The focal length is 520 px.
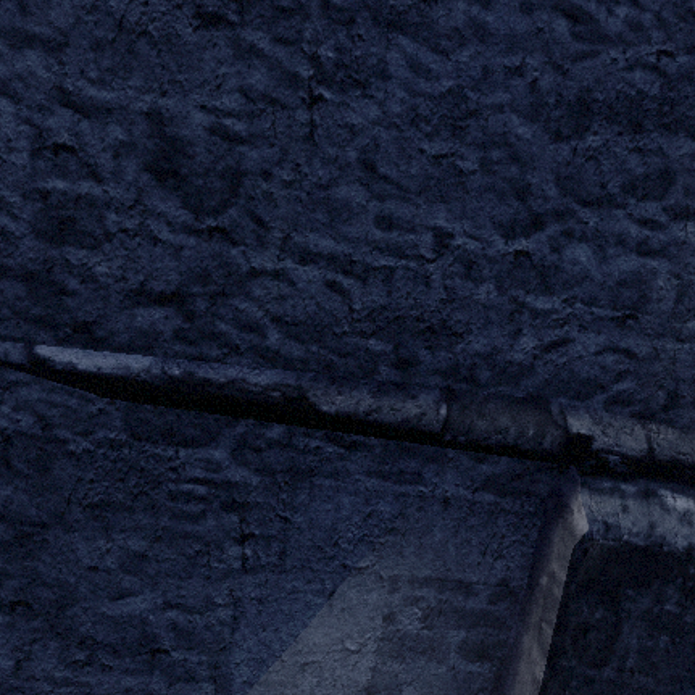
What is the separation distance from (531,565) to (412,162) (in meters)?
1.98

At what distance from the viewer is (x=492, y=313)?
2.33 metres

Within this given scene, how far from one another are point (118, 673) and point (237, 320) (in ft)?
5.53

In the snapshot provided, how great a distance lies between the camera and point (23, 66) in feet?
6.93

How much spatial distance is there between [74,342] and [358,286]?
1.18 metres

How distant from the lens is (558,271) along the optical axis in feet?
7.68

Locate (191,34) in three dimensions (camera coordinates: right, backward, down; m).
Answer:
(-0.59, -2.15, -1.18)

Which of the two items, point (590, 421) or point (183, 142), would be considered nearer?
point (183, 142)

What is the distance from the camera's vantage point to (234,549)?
231 centimetres

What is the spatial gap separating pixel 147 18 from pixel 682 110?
89.1 inches

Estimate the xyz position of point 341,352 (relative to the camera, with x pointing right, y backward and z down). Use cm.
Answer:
(-2, -230, 3)

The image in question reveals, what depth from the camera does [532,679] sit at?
2.24 m

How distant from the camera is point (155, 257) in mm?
2198

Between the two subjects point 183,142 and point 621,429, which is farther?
point 621,429

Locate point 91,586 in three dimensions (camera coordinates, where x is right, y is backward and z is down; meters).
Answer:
(-1.11, -2.27, 1.05)

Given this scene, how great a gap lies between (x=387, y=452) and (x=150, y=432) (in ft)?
3.39

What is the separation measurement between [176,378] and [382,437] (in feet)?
2.96

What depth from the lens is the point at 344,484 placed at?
92.1 inches

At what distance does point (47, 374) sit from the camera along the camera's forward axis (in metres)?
2.20

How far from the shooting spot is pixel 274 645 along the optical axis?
93.0 inches
